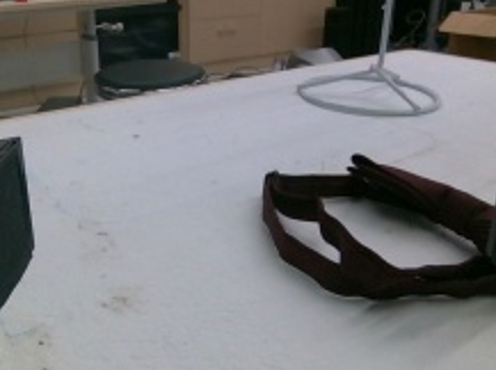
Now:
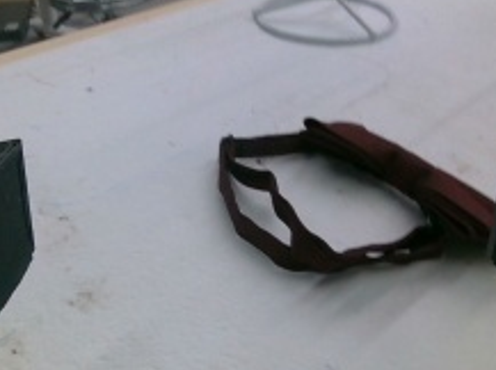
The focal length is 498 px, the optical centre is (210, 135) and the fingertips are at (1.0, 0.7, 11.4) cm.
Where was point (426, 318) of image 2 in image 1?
[492, 350]
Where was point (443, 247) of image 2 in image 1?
out of view
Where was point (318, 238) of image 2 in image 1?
[372, 252]
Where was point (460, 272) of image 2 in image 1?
out of view
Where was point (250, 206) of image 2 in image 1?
[296, 232]
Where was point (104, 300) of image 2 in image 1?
[138, 305]
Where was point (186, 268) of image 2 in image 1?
[226, 284]
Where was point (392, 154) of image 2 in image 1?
[444, 191]
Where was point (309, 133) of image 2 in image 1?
[359, 170]
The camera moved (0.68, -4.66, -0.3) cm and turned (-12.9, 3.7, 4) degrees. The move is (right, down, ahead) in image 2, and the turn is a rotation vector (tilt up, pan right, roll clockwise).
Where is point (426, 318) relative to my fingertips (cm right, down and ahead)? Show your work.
In image 1: (492, 350)
Lens distortion: small
With the camera's turn undone = (492, 350) rotated by (12.9, -3.7, -4) degrees = (444, 205)
Shift in y = 205 - 318 = -113 px
Pixels from centre = 205 - 135 = 70 px
Depth = (focal length * move down - pixels from centre * move ahead) / shift = (498 * (-4.66) - 70 * (-0.3)) / (-113) = (-2320.68 - (-21)) / (-113) = -2299.68 / (-113) = 20.4 cm
Right of the camera = (x - centre x) * depth / focal length = (426 - 210) * 20.4 / 498 = 8.8 cm
Down from the camera = (y - centre y) * depth / focal length = (318 - 135) * 20.4 / 498 = 7.5 cm
Offset = (right, down, depth) - fingertips = (8.8, 7.5, 20.4) - (1.0, 0.7, 11.4) = (7.8, 6.8, 9.0) cm
Would the fingertips close on that exact spot? no
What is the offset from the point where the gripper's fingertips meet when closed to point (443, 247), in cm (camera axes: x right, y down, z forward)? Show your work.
In image 1: out of view, so can't triangulate
Estimated depth: about 23.0 cm
Right of the camera = (x - centre x) * depth / focal length = (443 - 210) * 23.0 / 498 = 10.8 cm
Down from the camera = (y - centre y) * depth / focal length = (247 - 135) * 23.0 / 498 = 5.2 cm
Offset = (right, down, depth) - fingertips = (10.8, 5.2, 23.0) - (1.0, 0.7, 11.4) = (9.8, 4.5, 11.6) cm
Would the fingertips close on that exact spot? no
